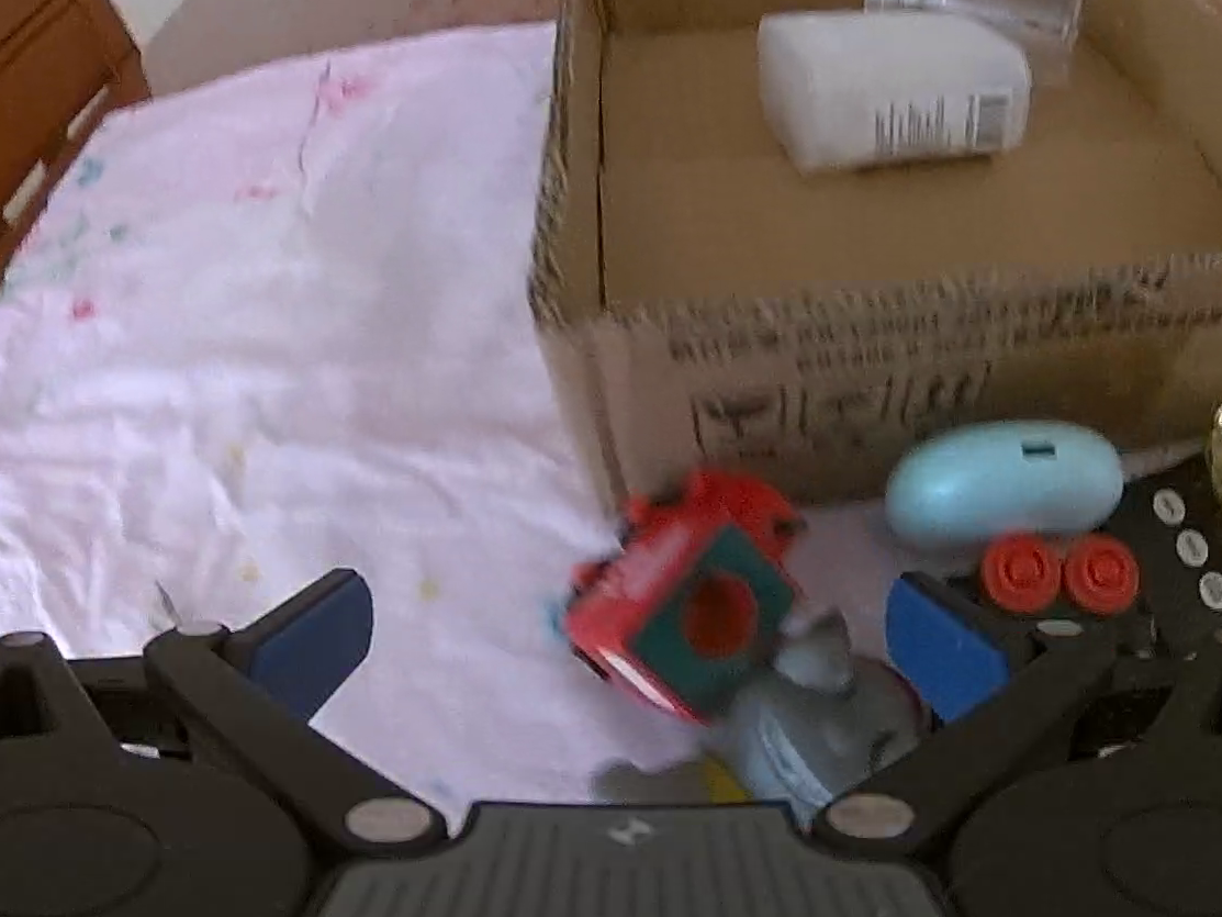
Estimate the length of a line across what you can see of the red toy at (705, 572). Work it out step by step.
Physical size ≈ 5.2 cm
Edge pixels: (616, 680), (775, 490)
Size in the image = √((775 - 616)² + (680 - 490)²) = 248 px
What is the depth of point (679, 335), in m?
0.16
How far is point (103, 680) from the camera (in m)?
0.08
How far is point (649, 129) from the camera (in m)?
0.30
